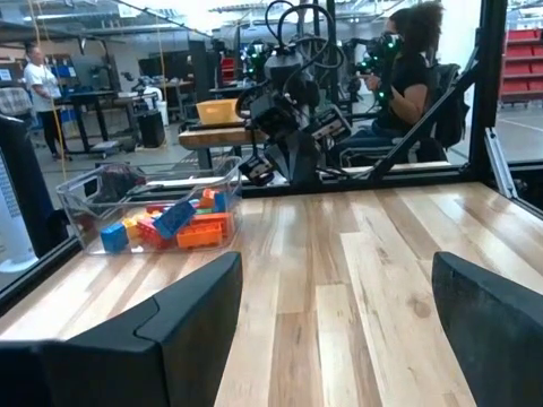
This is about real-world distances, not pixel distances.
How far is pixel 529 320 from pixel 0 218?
2.942 metres

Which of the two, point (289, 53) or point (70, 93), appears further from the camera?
point (70, 93)

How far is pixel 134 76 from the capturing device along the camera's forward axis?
15.700 ft

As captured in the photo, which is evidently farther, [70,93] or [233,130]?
[70,93]

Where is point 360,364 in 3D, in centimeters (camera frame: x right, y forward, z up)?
(7.6, 30.6, -13.8)

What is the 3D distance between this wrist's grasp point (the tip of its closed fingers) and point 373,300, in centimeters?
30.6

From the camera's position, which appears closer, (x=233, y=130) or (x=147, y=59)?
(x=233, y=130)

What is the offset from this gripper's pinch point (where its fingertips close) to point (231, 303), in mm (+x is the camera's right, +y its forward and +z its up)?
(-31, -14, -5)

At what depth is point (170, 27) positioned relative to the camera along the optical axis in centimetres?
456.3

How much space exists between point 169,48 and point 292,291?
4842 millimetres

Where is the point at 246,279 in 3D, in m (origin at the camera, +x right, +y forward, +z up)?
(-0.030, 0.461, -0.095)

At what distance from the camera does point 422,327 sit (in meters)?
0.339

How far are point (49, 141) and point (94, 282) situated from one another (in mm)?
4818

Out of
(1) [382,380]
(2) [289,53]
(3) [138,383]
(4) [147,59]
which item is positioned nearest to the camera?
(3) [138,383]

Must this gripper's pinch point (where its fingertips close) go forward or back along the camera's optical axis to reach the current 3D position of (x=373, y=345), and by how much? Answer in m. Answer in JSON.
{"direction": "forward", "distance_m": 0.217}

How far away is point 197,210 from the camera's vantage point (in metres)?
0.543

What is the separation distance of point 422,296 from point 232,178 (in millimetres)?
310

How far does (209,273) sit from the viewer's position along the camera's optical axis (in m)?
0.090

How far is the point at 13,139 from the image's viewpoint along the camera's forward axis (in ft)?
6.102

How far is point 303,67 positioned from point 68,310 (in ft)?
1.514

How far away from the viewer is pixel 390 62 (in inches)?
68.25

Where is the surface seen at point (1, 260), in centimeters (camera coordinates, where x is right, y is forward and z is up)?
(-183.6, 267.9, -39.3)

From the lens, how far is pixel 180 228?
0.542 metres

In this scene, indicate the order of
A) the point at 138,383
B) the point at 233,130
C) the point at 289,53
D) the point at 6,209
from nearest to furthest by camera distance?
the point at 138,383 → the point at 289,53 → the point at 233,130 → the point at 6,209

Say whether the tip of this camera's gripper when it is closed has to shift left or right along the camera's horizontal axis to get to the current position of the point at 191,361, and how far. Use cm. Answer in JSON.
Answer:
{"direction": "left", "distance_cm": 3.6}

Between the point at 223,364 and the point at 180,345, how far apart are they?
29 millimetres

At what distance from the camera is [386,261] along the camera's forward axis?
0.463 metres
